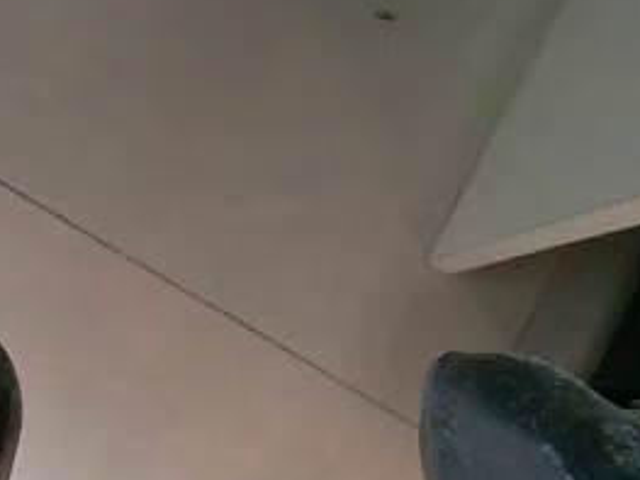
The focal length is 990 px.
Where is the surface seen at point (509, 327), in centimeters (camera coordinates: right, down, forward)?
(13.1, 6.3, 72.6)

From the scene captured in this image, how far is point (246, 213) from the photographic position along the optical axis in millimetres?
685

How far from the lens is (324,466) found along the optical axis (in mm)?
679

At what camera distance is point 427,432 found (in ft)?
0.349

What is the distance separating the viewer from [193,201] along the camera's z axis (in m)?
0.676

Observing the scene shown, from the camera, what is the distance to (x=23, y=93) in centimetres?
65.2

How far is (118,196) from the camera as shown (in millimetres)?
663

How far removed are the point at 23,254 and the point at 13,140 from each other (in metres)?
0.078

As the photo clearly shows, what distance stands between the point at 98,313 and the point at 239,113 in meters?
0.169

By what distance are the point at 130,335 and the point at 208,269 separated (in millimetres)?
70

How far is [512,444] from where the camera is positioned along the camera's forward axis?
8.2 centimetres

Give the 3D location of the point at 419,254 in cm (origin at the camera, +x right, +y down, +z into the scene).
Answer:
(6.7, 1.1, 71.4)

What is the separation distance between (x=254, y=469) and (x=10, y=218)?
9.35 inches

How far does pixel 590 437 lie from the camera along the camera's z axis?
0.252 ft

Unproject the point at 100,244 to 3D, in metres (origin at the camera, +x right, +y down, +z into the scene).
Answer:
(-0.148, 0.003, 0.656)

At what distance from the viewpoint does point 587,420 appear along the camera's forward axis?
0.079 meters
